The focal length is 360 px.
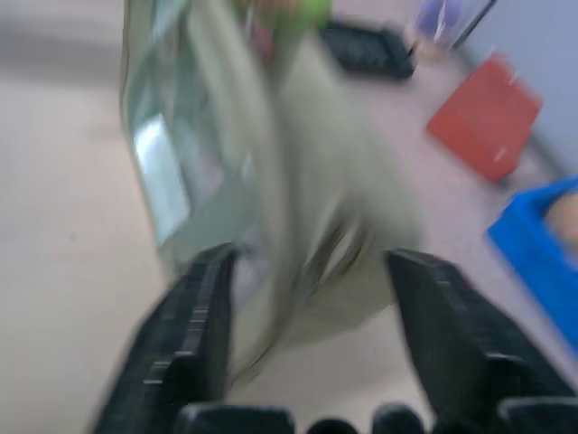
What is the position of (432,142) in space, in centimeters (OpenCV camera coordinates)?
(19.4, -10.0, 47.2)

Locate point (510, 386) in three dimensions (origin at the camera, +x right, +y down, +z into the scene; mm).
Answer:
(39, 29, 62)

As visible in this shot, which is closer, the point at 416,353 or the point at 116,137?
the point at 416,353

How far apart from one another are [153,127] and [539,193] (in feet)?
1.283

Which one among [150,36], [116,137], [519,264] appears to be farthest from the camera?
[519,264]

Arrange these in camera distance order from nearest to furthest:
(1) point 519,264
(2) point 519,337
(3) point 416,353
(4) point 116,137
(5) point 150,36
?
(2) point 519,337
(3) point 416,353
(5) point 150,36
(4) point 116,137
(1) point 519,264

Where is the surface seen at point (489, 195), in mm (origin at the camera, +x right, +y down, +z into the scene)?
(259, -29, 452)

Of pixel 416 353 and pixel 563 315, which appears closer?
pixel 416 353

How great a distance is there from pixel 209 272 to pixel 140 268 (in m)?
0.184

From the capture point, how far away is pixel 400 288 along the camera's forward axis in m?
0.102

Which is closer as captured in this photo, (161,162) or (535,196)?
(161,162)

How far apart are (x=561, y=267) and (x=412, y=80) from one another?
13.21 inches

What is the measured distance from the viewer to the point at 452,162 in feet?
1.519

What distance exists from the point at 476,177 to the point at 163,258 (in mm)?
404

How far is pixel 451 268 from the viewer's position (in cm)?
8.3

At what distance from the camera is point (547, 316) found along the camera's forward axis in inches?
14.20

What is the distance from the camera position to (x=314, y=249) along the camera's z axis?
0.095 m

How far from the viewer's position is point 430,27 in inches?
22.62

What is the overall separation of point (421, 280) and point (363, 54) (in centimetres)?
45.7

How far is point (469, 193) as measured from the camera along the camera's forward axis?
1.442 feet

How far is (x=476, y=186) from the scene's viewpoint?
452 millimetres

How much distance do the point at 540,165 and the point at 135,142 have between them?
1.870 feet

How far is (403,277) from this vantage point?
0.326 feet
